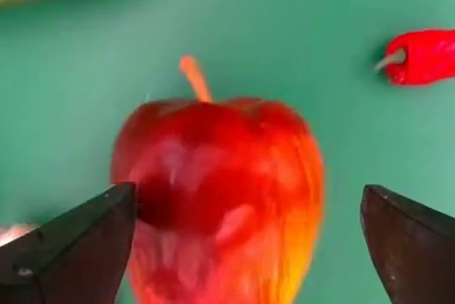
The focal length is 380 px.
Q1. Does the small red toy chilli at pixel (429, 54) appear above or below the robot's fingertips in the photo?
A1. Above.

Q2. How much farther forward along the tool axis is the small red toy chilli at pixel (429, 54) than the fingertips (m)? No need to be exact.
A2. About 0.07 metres.

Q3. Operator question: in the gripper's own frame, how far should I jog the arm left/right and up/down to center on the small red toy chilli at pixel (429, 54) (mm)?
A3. 90 millimetres to the right, 33 millimetres up.

